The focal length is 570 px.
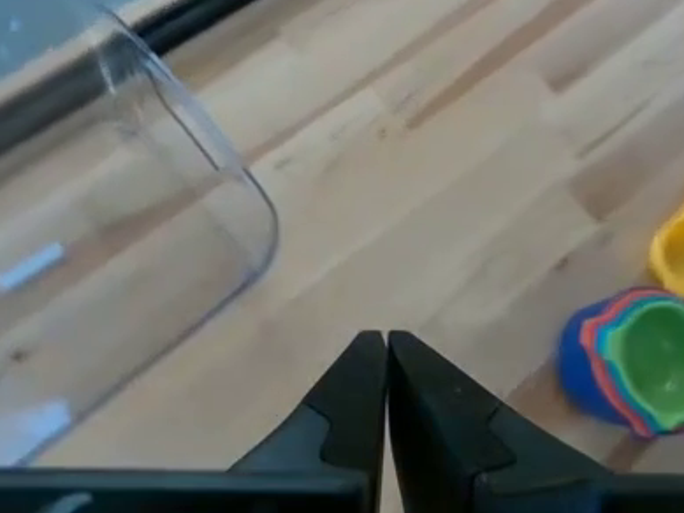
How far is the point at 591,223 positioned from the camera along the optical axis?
407 millimetres

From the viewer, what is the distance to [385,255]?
37.9 centimetres

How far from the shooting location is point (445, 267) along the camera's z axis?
1.257ft

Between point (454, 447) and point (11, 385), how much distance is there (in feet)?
1.106

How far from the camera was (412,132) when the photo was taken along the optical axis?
400 mm

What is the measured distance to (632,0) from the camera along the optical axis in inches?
17.89

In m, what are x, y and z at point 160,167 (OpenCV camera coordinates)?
(-0.117, -0.057, 0.367)

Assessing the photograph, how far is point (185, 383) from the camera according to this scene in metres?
0.343

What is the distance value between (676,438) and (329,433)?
0.403 meters

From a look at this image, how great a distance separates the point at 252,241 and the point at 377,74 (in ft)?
0.494

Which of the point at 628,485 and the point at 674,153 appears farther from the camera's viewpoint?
the point at 674,153

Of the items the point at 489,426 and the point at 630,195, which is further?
the point at 630,195

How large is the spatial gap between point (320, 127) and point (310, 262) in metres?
0.095

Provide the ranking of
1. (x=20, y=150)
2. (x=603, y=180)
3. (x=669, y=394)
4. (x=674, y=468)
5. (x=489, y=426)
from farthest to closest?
1. (x=603, y=180)
2. (x=674, y=468)
3. (x=20, y=150)
4. (x=669, y=394)
5. (x=489, y=426)

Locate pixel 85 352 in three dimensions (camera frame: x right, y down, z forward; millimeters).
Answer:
(-153, 57, 337)

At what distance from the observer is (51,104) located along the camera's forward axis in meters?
0.355

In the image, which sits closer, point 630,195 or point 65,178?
point 65,178

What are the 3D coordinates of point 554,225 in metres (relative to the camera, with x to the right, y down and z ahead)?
(0.150, -0.022, 0.402)

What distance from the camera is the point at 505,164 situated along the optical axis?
407 mm

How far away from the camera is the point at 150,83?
0.378 meters

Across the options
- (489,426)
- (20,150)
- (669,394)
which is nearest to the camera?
(489,426)

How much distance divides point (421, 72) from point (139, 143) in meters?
0.202

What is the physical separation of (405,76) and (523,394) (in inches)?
9.22
